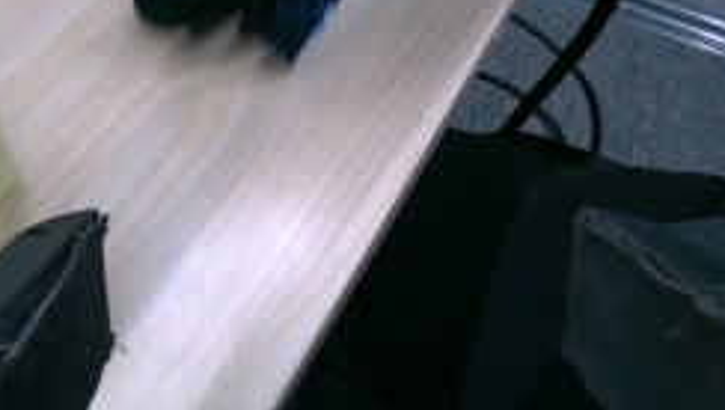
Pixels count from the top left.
How far apart are the point at x=37, y=319 and the point at x=96, y=188 in real space, point to point?
(1) 0.188 m
(2) 0.045 m
(3) 0.092 m
(4) 0.022 m
(3) 0.092 m
How far apart are the point at x=173, y=57 and the point at x=503, y=150 in real space, point to point?
(1) 0.106 m
(2) 0.180 m
(2) 0.180 m
How far apart are the point at x=384, y=158 and the point at x=132, y=46 in real space, point to point?
(1) 0.051 m
(2) 0.080 m
(2) 0.080 m
Tell me which of the point at x=503, y=150 and the point at x=384, y=158 is more distant from the lens.
(1) the point at x=384, y=158
(2) the point at x=503, y=150
(2) the point at x=503, y=150
If I'm looking through this camera, how far away is the point at x=37, y=319?
(1) 0.047 m
(2) 0.147 m
(3) 0.101 m
(4) 0.069 m
(4) 0.069 m
Can you tell how far the point at x=96, y=188 is from the camera?
(1) 0.303 m
(2) 0.594 m
(3) 0.155 m
(3) 0.155 m
